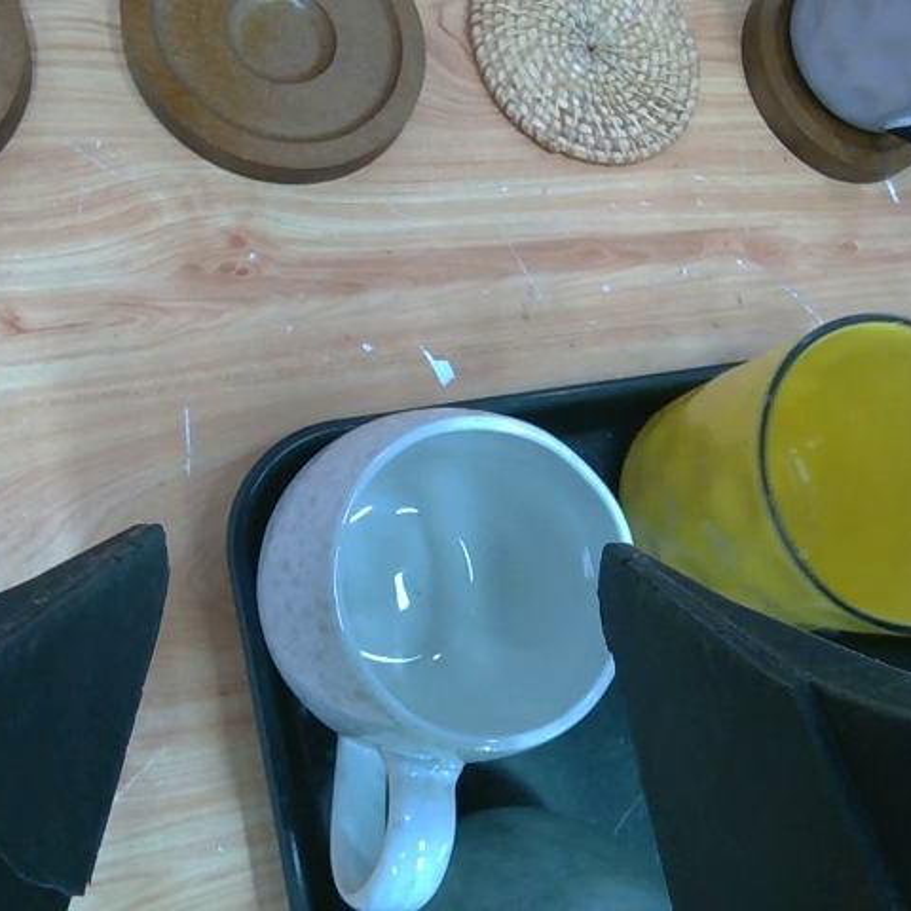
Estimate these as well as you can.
Prompt: how much further does the gripper need to advance to be level with the off-white mug near (429, 608)
(Unit: cm)
Response: Roughly 3.9 centimeters.

Prompt: How far in front of the tool tip does the covered brown coaster near (285, 90) sit along the gripper's pointing direction, ignoring sideways offset in cm?
Response: 18.8 centimeters in the pointing direction.

Prompt: How far does the black tray near (581, 777) sit from the gripper fingertips in cm?
Response: 16.1 centimeters, roughly.

